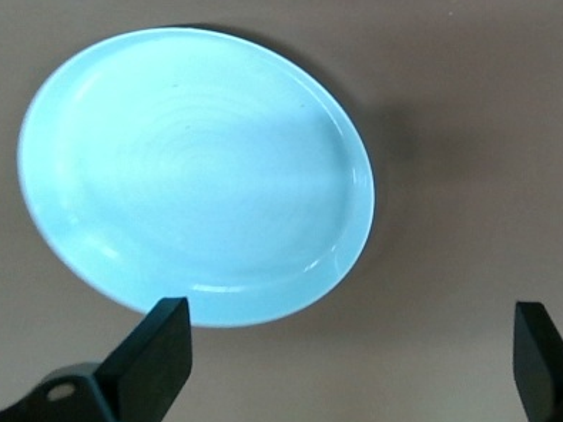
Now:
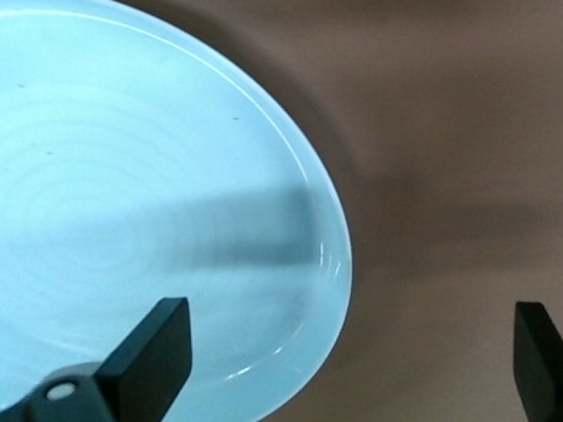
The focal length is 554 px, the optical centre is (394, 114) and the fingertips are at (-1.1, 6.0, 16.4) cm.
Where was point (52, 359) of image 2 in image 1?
[177, 264]
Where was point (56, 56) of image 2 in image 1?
[196, 68]
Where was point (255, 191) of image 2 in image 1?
[311, 145]
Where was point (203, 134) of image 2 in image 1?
[281, 114]
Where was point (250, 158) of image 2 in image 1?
[310, 130]
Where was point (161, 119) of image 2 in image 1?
[257, 105]
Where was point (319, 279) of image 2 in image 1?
[354, 199]
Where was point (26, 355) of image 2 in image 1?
[162, 260]
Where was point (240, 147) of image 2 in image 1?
[303, 122]
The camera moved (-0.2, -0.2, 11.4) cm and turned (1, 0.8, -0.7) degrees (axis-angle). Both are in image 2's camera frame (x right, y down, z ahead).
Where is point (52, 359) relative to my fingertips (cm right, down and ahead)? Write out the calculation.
In image 1: (177, 264)
Lens distortion: small
Corrected for the turn = (177, 264) rotated by (-1, -0.8, 0.7) degrees = (165, 273)
Parallax in x = 165 - 52 = 113 px
Pixels from centre = 165 - 394 = -229 px
Depth = (focal length * move right - pixels from centre * move ahead) / parallax = (554 * (-0.2) - (-229) * 11.4) / 113 = (-110.8 - (-2610.6)) / 113 = 2499.8 / 113 = 22.1 cm
Right of the camera ≈ -13.8 cm
Down from the camera ≈ 9.9 cm
From the fingertips = (right, down, depth) - fingertips = (-13.8, 9.9, 22.1) - (-1.1, 6.0, 16.4) = (-12.7, 3.9, 5.7) cm
Would closing now pinch that exact spot? no
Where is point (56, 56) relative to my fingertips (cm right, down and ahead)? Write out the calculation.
In image 1: (196, 68)
Lens distortion: small
Corrected for the turn = (196, 68) rotated by (-1, -0.8, 0.7) degrees = (188, 75)
Parallax in x = 188 - 56 = 132 px
Pixels from centre = 188 - 394 = -206 px
Depth = (focal length * move right - pixels from centre * move ahead) / parallax = (554 * (-0.2) - (-206) * 11.4) / 132 = (-110.8 - (-2348.4)) / 132 = 2237.6 / 132 = 17.0 cm
Right of the camera = (x - centre x) * depth / focal length = (56 - 394) * 17.0 / 554 = -10.4 cm
Down from the camera = (y - centre y) * depth / focal length = (56 - 114) * 17.0 / 554 = -1.8 cm
From the fingertips = (right, down, depth) - fingertips = (-10.4, -1.8, 17.0) - (-1.1, 6.0, 16.4) = (-9.3, -7.8, 0.6) cm
Would closing now pinch that exact spot? no
